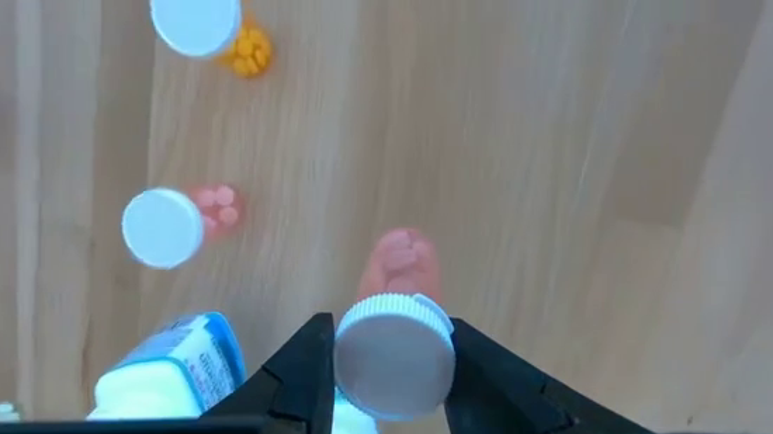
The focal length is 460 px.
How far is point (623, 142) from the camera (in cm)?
24.0
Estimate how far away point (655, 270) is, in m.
0.256
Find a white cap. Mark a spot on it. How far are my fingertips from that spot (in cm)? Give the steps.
Where the fingertips would meet: at (391, 337), depth ≈ 11.0 cm
White cap: at (394, 351), depth ≈ 9.0 cm
Ahead = object depth - fingertip depth = 9.0 - 11.0 = -2.0 cm
Right of the fingertips ≈ -0.1 cm
Down from the fingertips ≈ 0.0 cm
Straight-line distance = sqrt(ahead^2 + right^2 + down^2) = sqrt((-2.0)^2 + (-0.1)^2 + 0.0^2) = 2.0 cm
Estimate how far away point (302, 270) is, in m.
0.221
